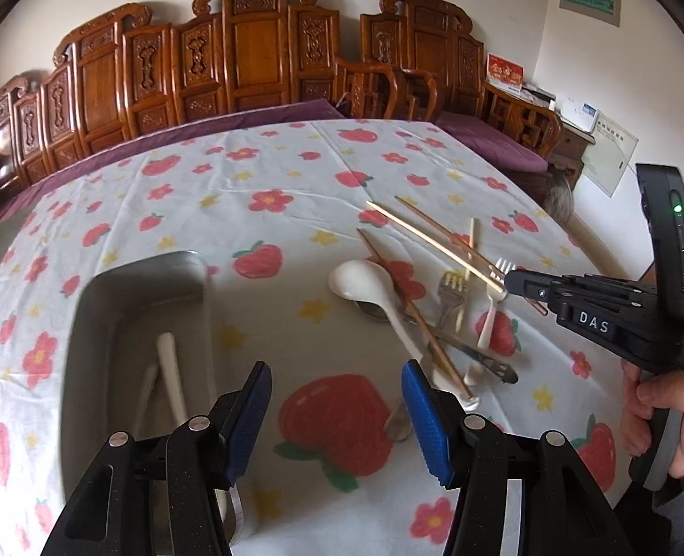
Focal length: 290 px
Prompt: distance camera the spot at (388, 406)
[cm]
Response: 18.9 cm.

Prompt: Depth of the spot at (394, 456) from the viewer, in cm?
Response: 16.5 cm.

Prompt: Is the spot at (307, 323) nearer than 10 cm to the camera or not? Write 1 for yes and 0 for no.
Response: 0

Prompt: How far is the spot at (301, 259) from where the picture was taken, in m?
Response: 0.281 m.

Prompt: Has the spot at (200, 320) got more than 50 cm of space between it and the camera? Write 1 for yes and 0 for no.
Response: 0

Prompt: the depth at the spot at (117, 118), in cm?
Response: 80.1 cm.

